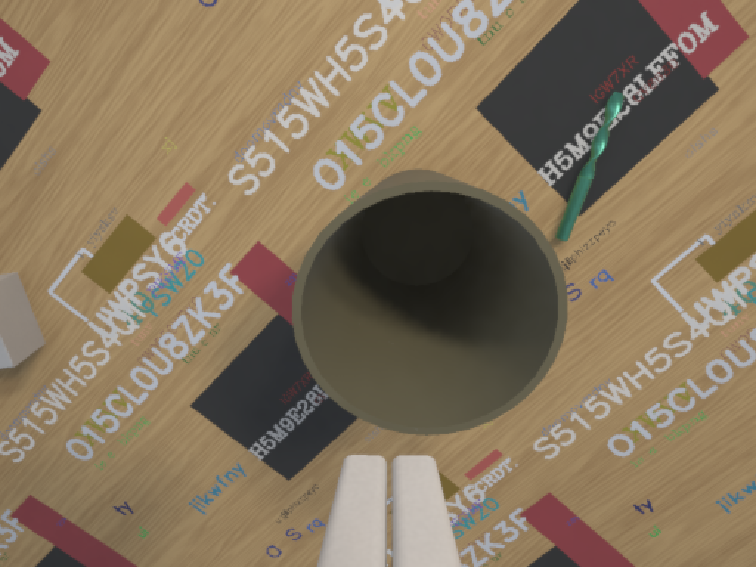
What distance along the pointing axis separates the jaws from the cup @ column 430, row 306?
0.182 m
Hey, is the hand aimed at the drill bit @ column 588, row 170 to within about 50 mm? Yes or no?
No
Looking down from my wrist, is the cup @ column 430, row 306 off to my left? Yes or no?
No
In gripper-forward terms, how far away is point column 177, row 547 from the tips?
0.211 m
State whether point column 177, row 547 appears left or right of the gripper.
Left
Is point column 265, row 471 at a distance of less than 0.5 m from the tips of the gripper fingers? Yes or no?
Yes
